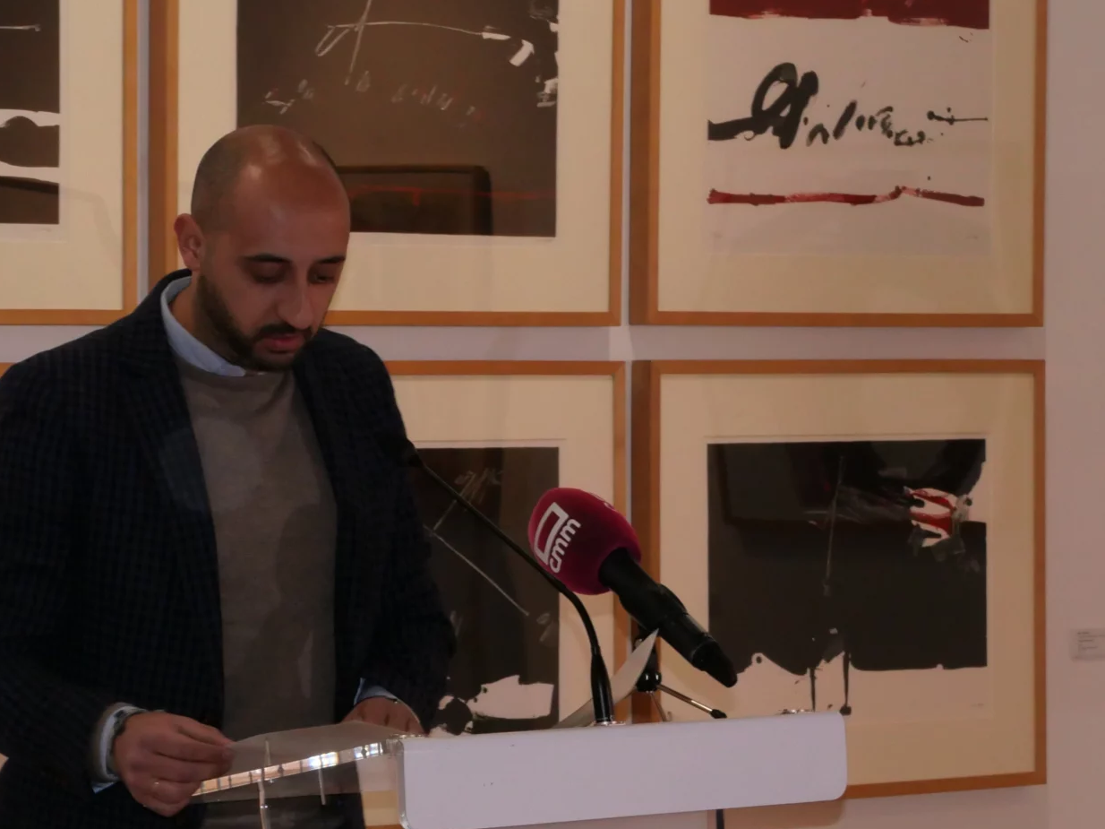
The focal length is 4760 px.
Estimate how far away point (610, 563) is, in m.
4.66
